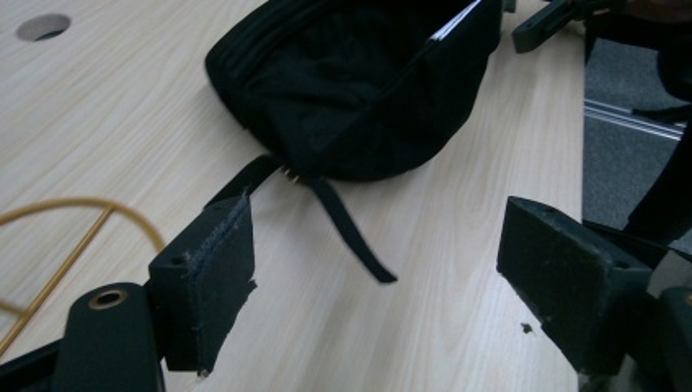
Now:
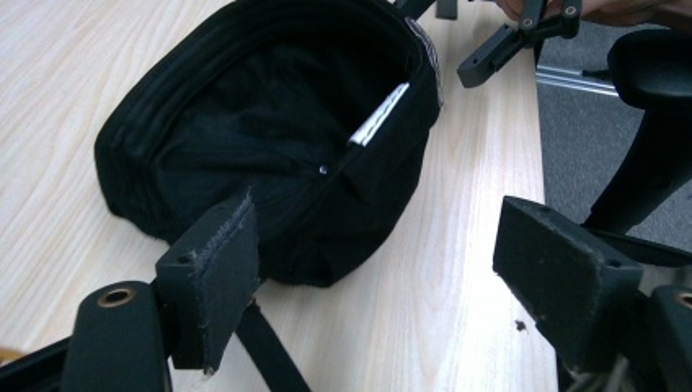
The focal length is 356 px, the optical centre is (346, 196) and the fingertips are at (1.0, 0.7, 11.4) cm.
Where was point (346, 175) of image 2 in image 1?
[425, 59]
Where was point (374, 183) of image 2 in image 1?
[441, 81]
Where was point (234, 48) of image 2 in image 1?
[323, 2]
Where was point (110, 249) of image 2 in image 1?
[204, 142]
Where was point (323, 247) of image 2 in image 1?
[390, 132]
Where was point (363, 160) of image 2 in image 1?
[435, 56]
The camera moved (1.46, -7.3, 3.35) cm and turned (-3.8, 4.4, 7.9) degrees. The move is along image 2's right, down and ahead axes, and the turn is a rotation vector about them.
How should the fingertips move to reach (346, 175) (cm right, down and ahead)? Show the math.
Same point in image 1: (425, 59)
Lens distortion: small
With the camera's turn undone = (425, 59) rotated by (3.8, -4.4, -7.9) degrees = (377, 25)
Shift in y = 25 - 175 = -150 px
Pixels from centre = 25 - 196 = -171 px
Depth = (focal length * move down - pixels from centre * move ahead) / shift = (356 * (-7.3) - (-171) * 3.35) / (-150) = (-2598.8 - (-572.85)) / (-150) = -2025.95 / (-150) = 13.5 cm
Right of the camera = (x - centre x) * depth / focal length = (346 - 346) * 13.5 / 356 = 0.0 cm
Down from the camera = (y - centre y) * depth / focal length = (175 - 196) * 13.5 / 356 = -0.8 cm
From the fingertips = (right, down, depth) - fingertips = (0.0, -0.8, 13.5) - (1.0, 0.7, 11.4) = (-1.0, -1.5, 2.1) cm
Would the fingertips close on that exact spot? no
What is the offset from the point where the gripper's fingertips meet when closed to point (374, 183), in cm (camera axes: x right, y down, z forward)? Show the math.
Same point in image 1: (441, 81)
Lens distortion: small
With the camera's turn undone = (441, 81) rotated by (3.8, -4.4, -7.9) degrees = (396, 46)
Shift in y = 46 - 183 = -137 px
Pixels from centre = 46 - 196 = -150 px
Depth = (focal length * move down - pixels from centre * move ahead) / shift = (356 * (-7.3) - (-150) * 3.35) / (-137) = (-2598.8 - (-502.5)) / (-137) = -2096.3 / (-137) = 15.3 cm
Right of the camera = (x - centre x) * depth / focal length = (374 - 346) * 15.3 / 356 = 1.2 cm
Down from the camera = (y - centre y) * depth / focal length = (183 - 196) * 15.3 / 356 = -0.6 cm
From the fingertips = (right, down, depth) - fingertips = (1.2, -0.6, 15.3) - (1.0, 0.7, 11.4) = (0.2, -1.3, 3.9) cm
Would the fingertips close on that exact spot? no
